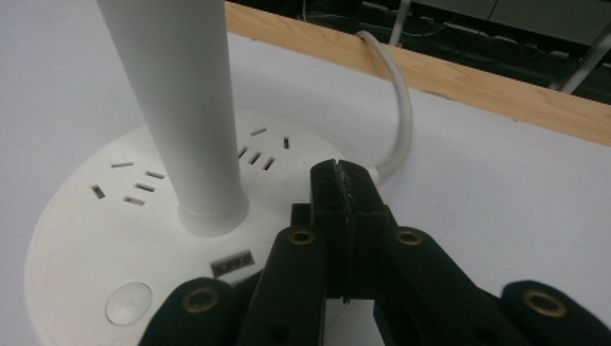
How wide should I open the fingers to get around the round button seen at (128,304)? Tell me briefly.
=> The width across the round button seen at (128,304) works out to 12 mm.
